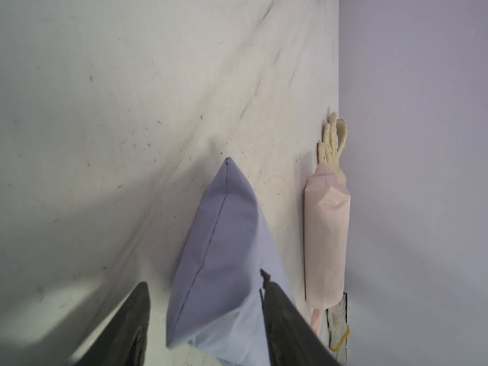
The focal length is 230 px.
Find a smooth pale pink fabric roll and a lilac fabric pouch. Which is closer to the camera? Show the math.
Smooth pale pink fabric roll: pixel (326, 192), depth ≈ 25.2 cm
Lilac fabric pouch: pixel (215, 318), depth ≈ 9.6 cm
Compare the depths: 9.6 < 25.2
Closer to the camera: lilac fabric pouch
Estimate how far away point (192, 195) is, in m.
0.128
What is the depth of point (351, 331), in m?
0.646
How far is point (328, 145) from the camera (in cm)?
36.3
